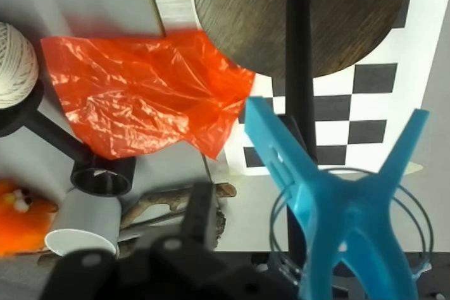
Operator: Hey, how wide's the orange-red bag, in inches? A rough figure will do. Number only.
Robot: 7
